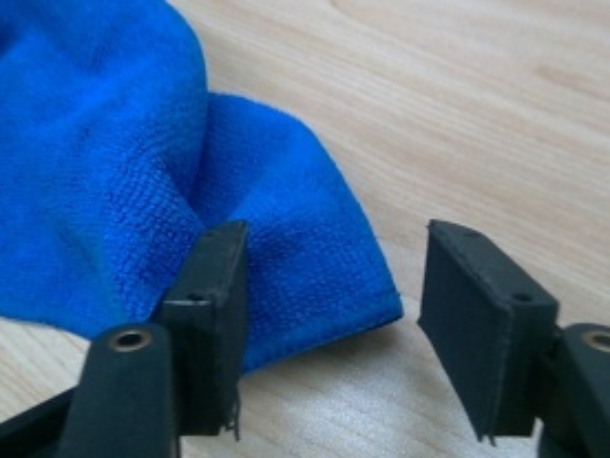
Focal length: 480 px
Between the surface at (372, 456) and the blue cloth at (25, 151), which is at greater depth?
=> the blue cloth at (25, 151)
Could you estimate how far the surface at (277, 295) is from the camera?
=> approximately 10.9cm
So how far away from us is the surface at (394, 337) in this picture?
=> approximately 12.5cm
